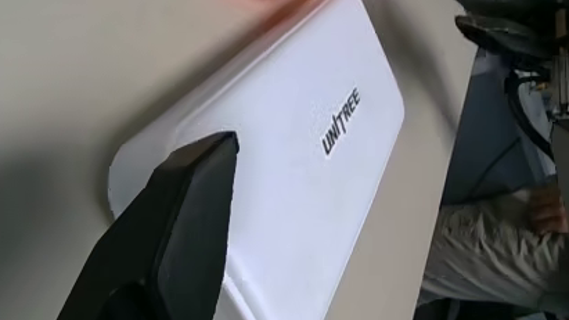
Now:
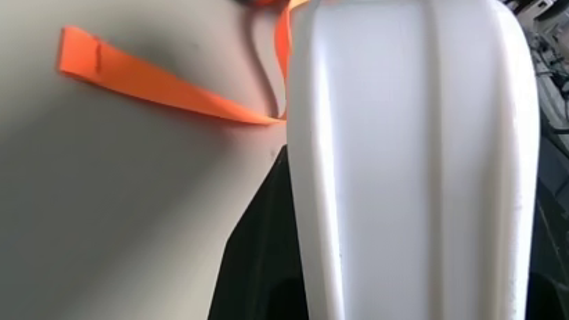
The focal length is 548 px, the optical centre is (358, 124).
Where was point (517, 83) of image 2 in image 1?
moved
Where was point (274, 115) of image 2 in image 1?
out of view
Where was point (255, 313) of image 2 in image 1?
on the gripper
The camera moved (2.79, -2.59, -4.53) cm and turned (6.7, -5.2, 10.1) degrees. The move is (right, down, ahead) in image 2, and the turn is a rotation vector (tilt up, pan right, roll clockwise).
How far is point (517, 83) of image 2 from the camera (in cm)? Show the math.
Same point in image 1: it moved, so can't triangulate
Estimated depth: about 6.5 cm
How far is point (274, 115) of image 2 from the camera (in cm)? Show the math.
Same point in image 1: out of view, so can't triangulate
Estimated depth: about 34.3 cm
